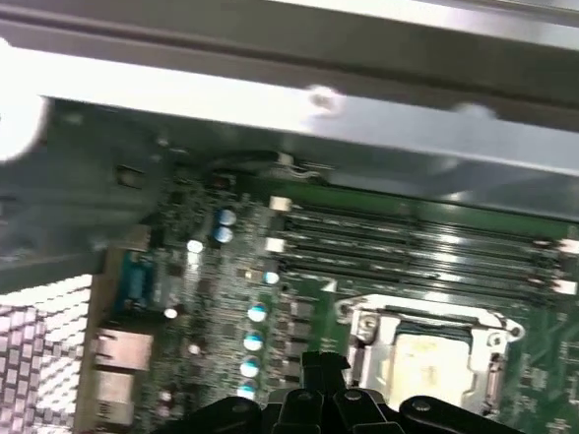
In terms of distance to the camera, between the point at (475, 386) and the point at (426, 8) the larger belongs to the point at (426, 8).
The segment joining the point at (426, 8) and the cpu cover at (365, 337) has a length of 19.7 cm.
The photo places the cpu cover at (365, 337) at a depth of 20.3 cm.
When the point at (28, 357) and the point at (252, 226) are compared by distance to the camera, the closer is the point at (28, 357).
